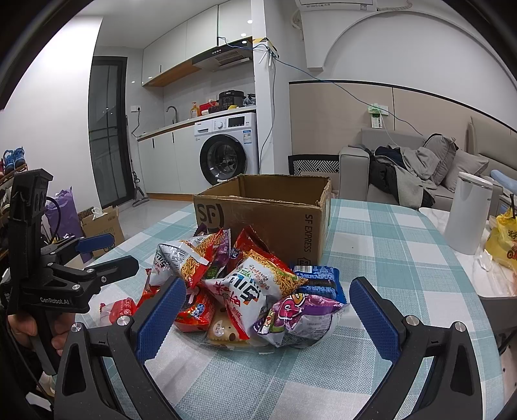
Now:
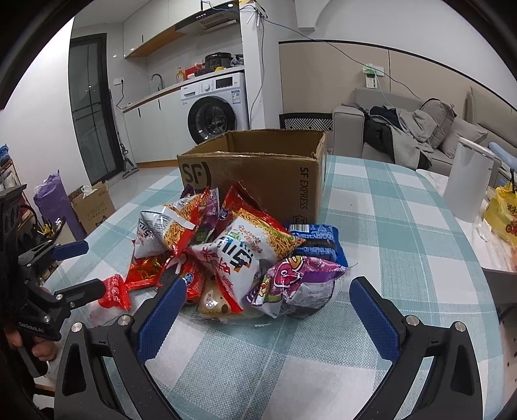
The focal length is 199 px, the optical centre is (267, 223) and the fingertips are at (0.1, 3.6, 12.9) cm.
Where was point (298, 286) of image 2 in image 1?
[299, 318]
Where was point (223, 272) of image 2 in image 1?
[233, 304]
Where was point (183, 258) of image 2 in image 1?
[196, 290]
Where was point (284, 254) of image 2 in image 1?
[288, 291]
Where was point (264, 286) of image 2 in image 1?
[269, 318]
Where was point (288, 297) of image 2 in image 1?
[290, 328]
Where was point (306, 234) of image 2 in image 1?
[309, 274]
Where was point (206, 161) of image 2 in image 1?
[220, 203]
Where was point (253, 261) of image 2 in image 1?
[261, 296]
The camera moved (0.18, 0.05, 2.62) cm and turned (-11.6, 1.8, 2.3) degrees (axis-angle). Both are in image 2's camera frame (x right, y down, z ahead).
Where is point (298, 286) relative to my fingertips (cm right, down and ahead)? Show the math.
In image 1: (299, 318)
Lens distortion: too large to triangulate
Estimated depth ≈ 14.6 cm
Right of the camera ≈ 2.4 cm
Down from the camera ≈ 4.8 cm
From the fingertips = (right, down, depth) − fingertips = (2.4, 4.8, 14.6) − (0.1, 3.6, 12.9) = (2.3, 1.2, 1.7) cm
Would the fingertips close on that exact spot? maybe
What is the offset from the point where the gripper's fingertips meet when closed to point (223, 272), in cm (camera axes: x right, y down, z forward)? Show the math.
In image 1: (233, 304)
Lens distortion: too large to triangulate
Estimated depth ≈ 15.9 cm
Right of the camera ≈ -3.7 cm
Down from the camera ≈ 4.1 cm
From the fingertips = (right, down, depth) − fingertips = (-3.7, 4.1, 15.9) − (0.1, 3.6, 12.9) = (-3.8, 0.5, 3.0) cm
Would the fingertips close on that exact spot? no
